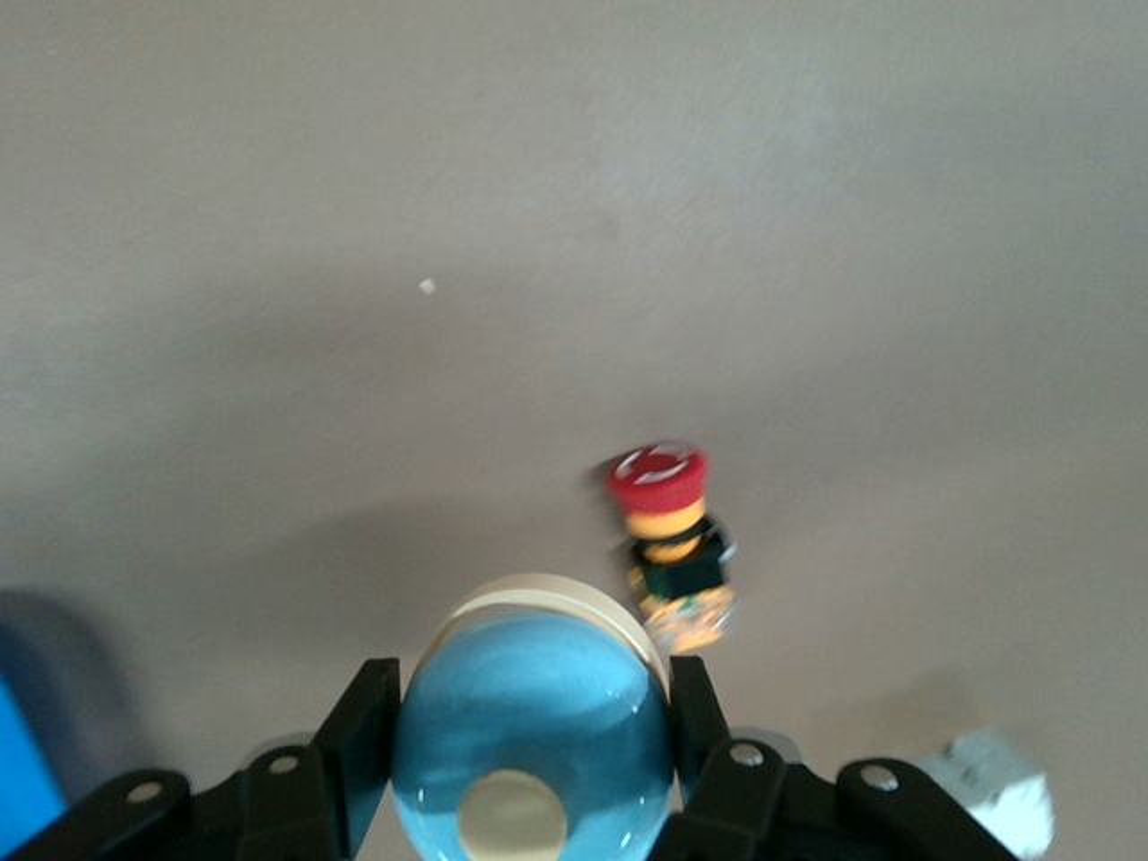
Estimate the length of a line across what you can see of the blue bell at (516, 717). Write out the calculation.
True size ≈ 5.2 cm
Opposite edges: (400, 717), (666, 717)
Size in pixels = 666 − 400 = 266 px
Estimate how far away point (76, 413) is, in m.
0.252
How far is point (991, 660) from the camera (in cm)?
33.9
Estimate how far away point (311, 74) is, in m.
0.236
